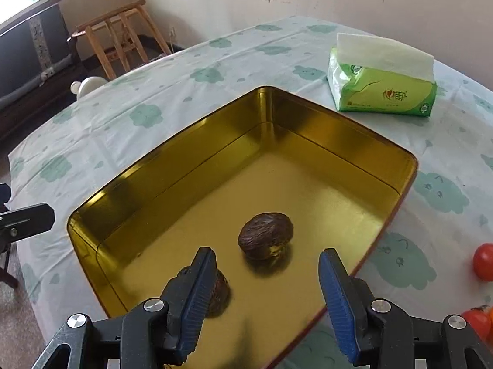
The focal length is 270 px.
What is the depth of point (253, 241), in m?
0.179
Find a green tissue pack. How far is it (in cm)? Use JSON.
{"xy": [372, 73], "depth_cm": 27.7}
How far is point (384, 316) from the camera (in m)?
0.062
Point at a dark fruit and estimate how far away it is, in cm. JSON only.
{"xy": [263, 238], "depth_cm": 17.7}
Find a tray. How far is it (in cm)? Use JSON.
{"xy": [270, 151], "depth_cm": 27.1}
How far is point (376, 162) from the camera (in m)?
0.229
